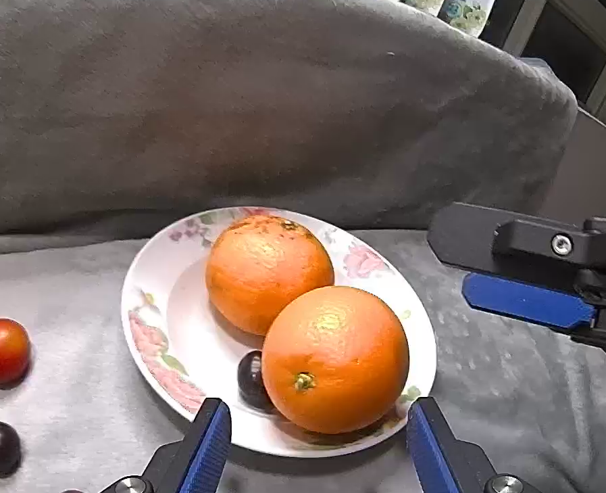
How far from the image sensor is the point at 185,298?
0.765ft

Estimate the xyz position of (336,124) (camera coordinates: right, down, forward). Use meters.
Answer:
(0.023, -0.088, 0.287)

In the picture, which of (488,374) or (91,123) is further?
(488,374)

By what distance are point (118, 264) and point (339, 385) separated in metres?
0.177

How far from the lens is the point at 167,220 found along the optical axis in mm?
285

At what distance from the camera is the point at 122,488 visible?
7.0cm

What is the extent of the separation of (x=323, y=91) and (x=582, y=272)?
218mm

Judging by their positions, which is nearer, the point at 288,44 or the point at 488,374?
the point at 288,44

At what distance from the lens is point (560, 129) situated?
375 millimetres

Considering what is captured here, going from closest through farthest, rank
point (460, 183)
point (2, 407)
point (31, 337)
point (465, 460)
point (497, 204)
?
1. point (465, 460)
2. point (2, 407)
3. point (31, 337)
4. point (460, 183)
5. point (497, 204)

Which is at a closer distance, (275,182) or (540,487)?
(540,487)

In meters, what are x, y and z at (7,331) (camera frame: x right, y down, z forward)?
(-0.147, 0.036, 0.165)

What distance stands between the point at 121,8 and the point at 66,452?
22.1cm

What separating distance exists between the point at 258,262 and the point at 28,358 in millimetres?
132

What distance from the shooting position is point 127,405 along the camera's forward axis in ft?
0.595

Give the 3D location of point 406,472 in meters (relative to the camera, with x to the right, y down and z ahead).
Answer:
(0.054, 0.117, 0.190)

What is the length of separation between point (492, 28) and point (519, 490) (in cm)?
148.7

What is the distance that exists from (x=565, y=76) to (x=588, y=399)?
5.368 feet

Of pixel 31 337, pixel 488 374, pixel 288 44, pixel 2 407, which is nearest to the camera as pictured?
pixel 2 407

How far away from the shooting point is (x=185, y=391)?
17.3cm

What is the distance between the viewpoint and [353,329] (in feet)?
0.510

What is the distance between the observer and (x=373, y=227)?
370 millimetres

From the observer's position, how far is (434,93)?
0.997 feet
